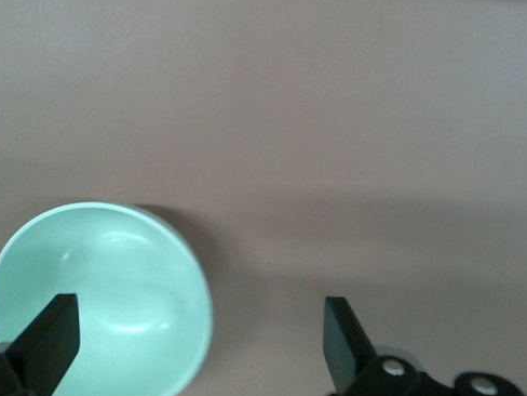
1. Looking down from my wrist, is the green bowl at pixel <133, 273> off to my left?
Yes
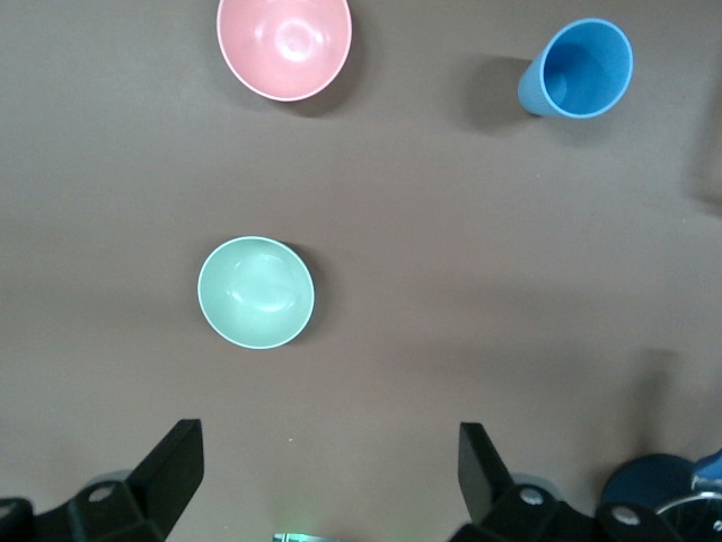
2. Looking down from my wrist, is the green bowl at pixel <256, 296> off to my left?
Yes
